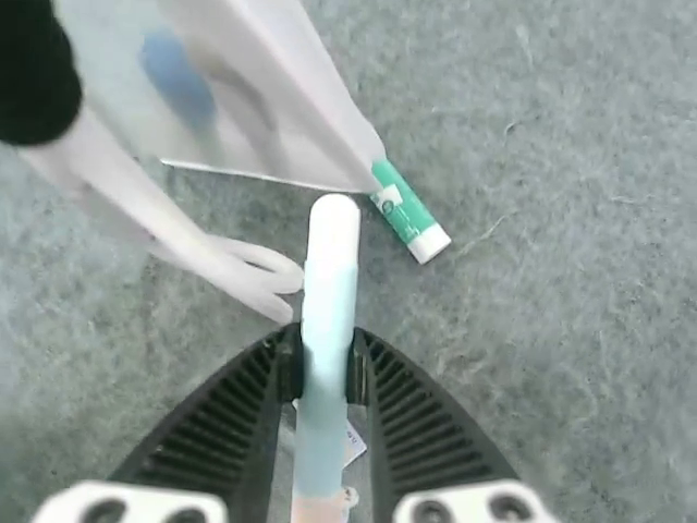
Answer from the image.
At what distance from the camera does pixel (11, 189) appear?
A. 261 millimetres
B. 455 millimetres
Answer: A
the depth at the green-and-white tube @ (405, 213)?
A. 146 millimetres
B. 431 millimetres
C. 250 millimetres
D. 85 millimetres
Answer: C
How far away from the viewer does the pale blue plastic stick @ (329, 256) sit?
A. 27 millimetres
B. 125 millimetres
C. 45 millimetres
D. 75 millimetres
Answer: B
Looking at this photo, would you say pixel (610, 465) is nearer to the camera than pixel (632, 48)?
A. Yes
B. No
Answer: A
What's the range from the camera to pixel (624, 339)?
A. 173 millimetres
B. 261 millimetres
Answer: B
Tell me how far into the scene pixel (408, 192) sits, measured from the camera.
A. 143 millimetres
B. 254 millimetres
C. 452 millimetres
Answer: B
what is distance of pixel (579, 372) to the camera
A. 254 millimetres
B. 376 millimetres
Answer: A
